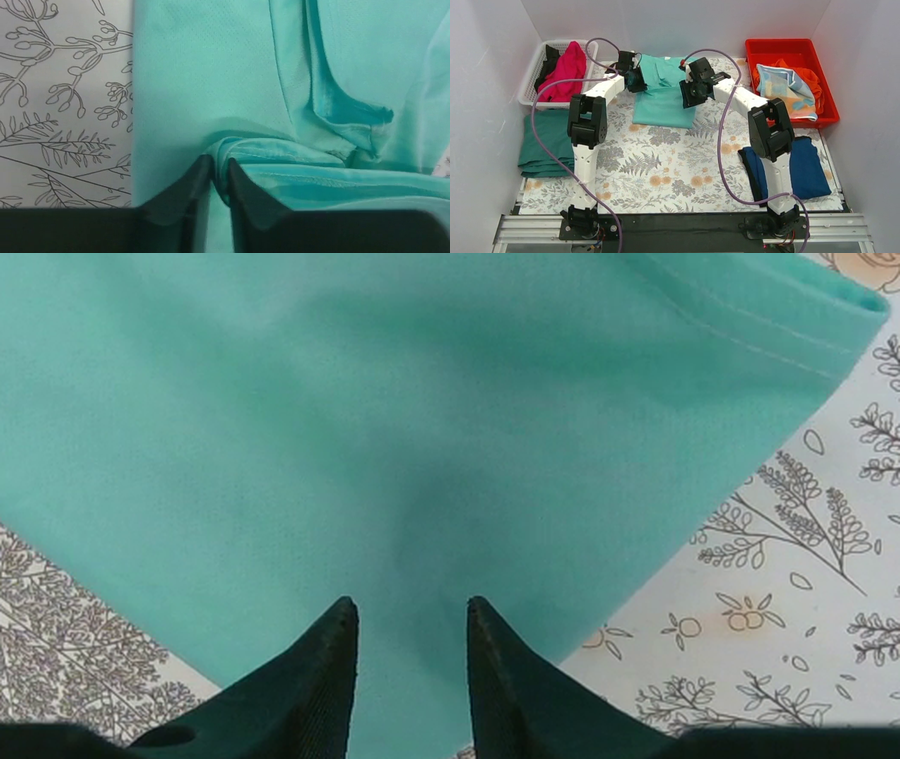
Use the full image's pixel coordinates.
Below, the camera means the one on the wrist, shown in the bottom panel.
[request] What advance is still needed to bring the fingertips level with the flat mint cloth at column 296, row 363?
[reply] About 6 centimeters
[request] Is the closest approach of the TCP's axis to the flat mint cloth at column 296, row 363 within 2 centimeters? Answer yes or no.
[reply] No
